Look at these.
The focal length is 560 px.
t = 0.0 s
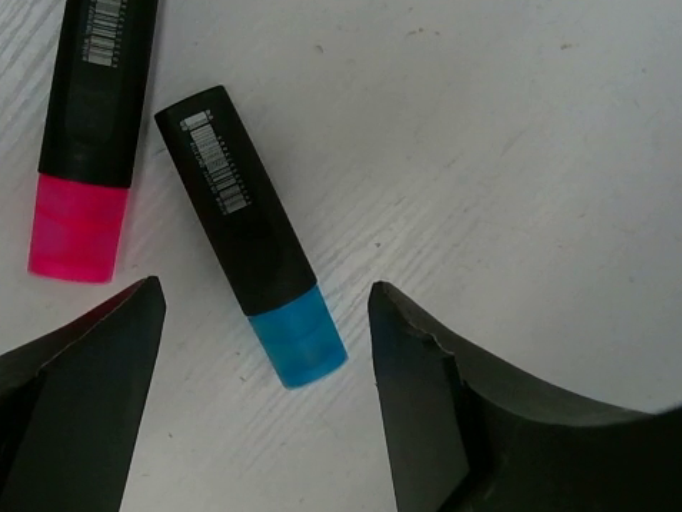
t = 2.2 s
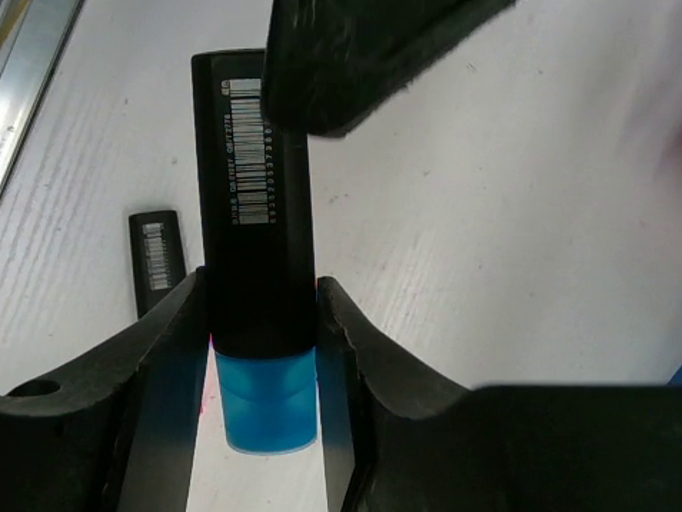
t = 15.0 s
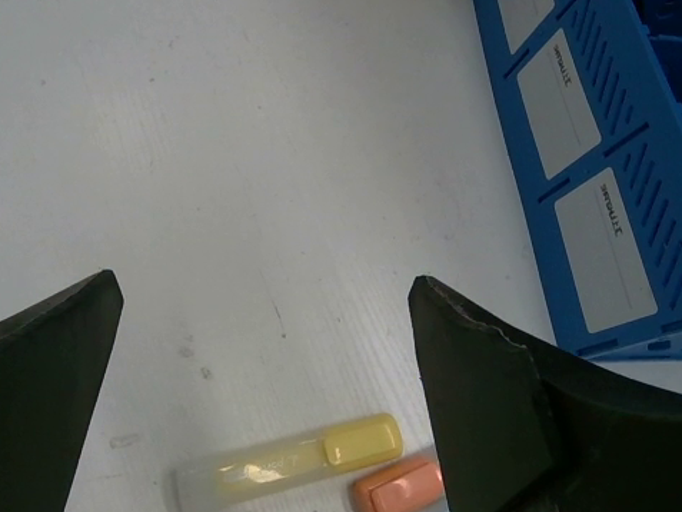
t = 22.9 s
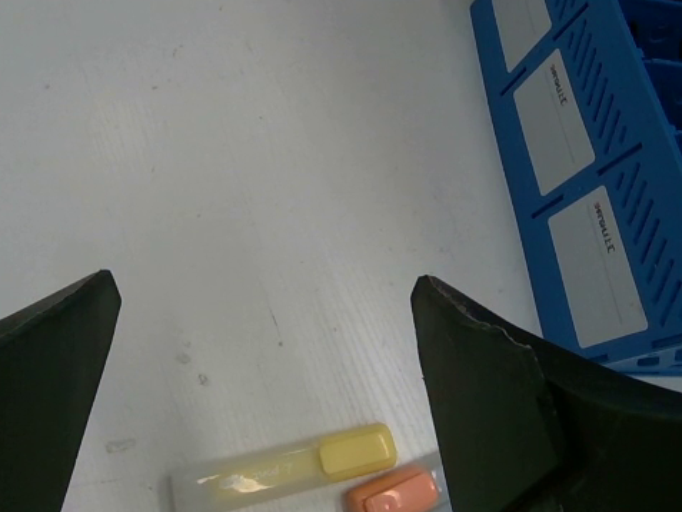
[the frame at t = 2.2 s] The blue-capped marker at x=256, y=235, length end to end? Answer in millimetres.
103 millimetres.
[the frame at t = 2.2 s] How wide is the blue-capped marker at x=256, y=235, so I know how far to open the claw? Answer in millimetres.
26 millimetres.
